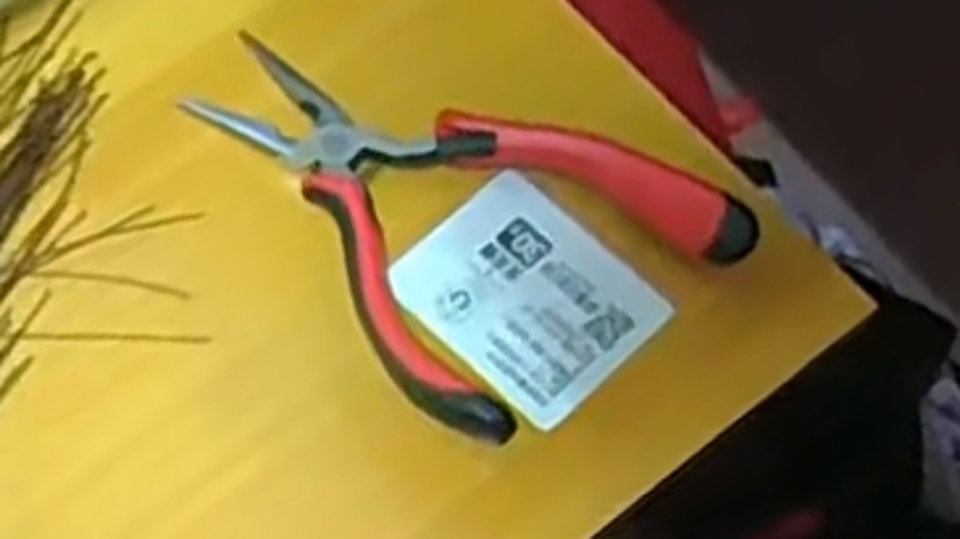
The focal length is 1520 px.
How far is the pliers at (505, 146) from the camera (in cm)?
38.7
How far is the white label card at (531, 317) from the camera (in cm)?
38.8
